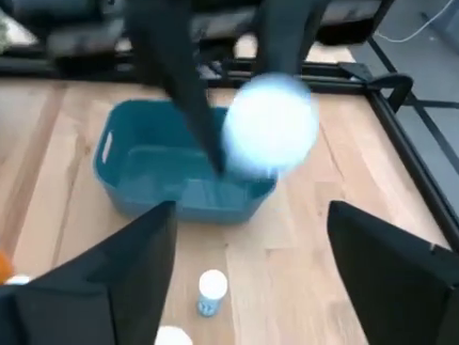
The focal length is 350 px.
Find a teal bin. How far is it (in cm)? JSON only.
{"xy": [151, 163], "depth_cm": 47.6}
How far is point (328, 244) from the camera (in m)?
0.430
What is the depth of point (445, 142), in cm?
191.1
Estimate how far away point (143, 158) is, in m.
0.480
